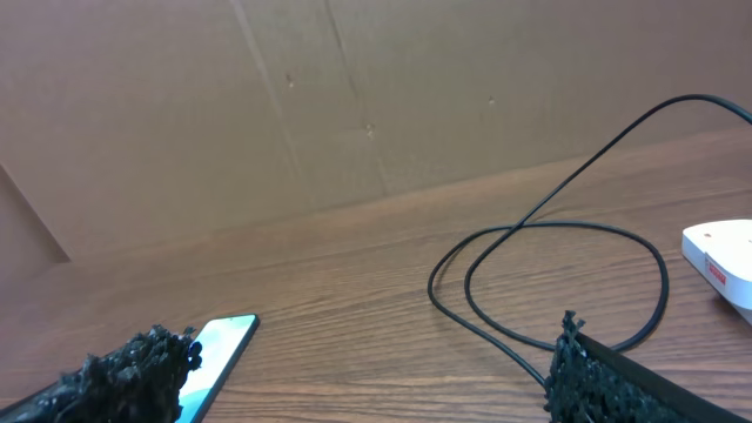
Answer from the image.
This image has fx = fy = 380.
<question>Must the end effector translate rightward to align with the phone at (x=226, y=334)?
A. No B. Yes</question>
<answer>A. No</answer>
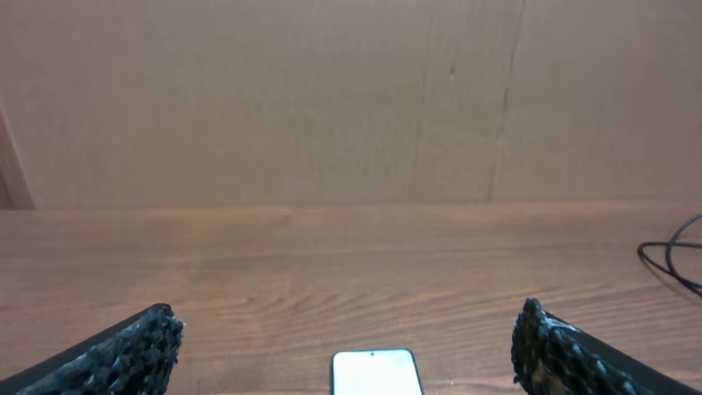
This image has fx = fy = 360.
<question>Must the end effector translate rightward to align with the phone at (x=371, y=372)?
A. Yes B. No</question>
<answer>A. Yes</answer>
